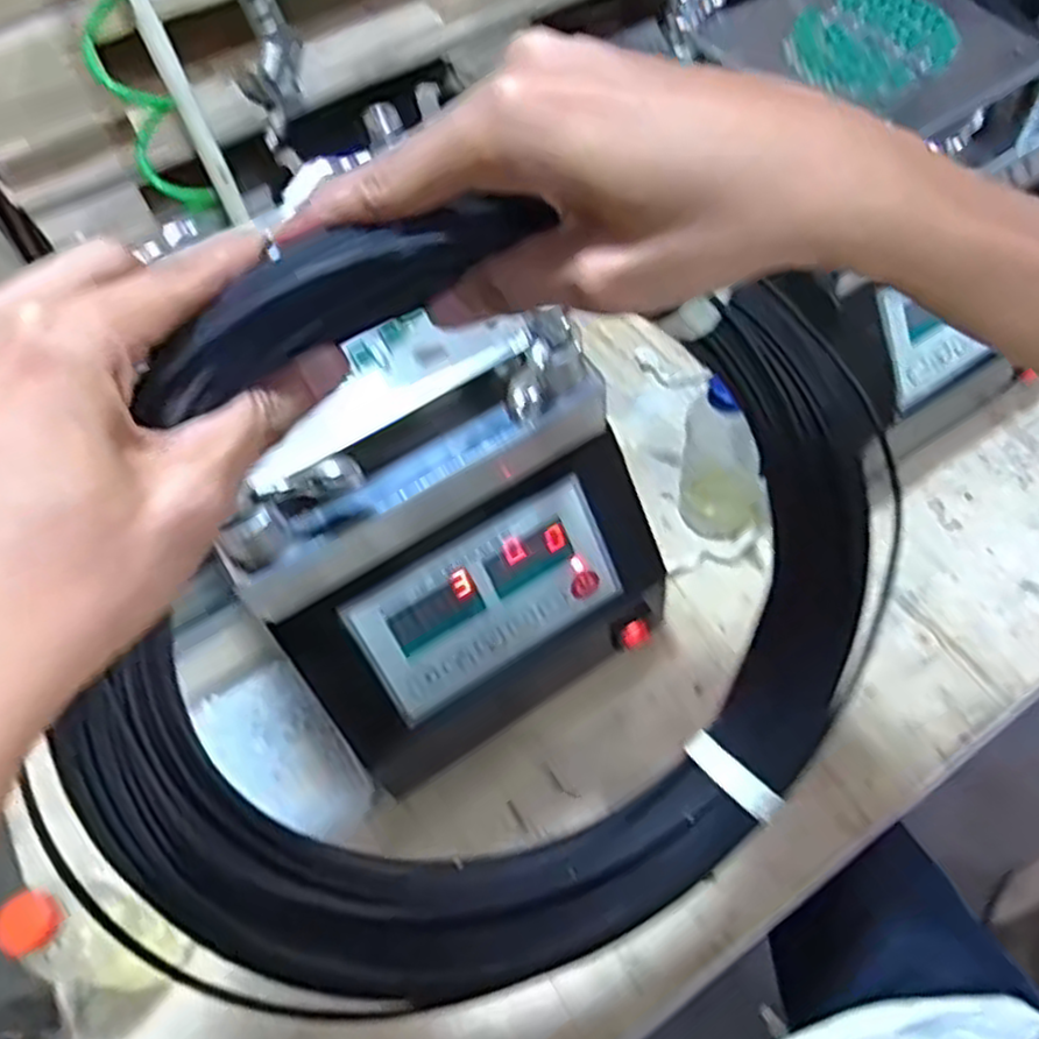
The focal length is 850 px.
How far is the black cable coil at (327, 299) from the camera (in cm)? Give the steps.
Edge pixels: (58, 718), (837, 713)
Actual size ≈ 29.3 cm
Size in pixels = √((837 - 58)² + (718 - 713)²) = 779 px
Depth = focal length · actual size / size in pixels = 850 · 29.3 / 779 = 32.0 cm
